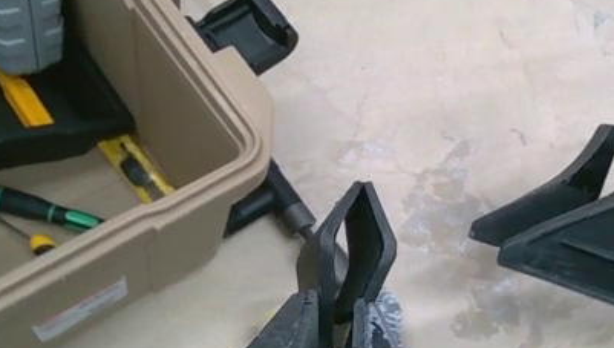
Query: From the camera's point of view, is point 447,236 more than 100 cm away?
Result: Nope.
Query: Which is farther out, point 342,313 or point 339,132? Reply in plain English.
Result: point 339,132
Query: Distance of point 509,259 from the lens? Reply in plain English.
Result: Maybe 35.0 cm.
Query: Please report the distance between the lens and point 144,154. Reply in plain English.
Result: Roughly 48.9 cm from the viewpoint.
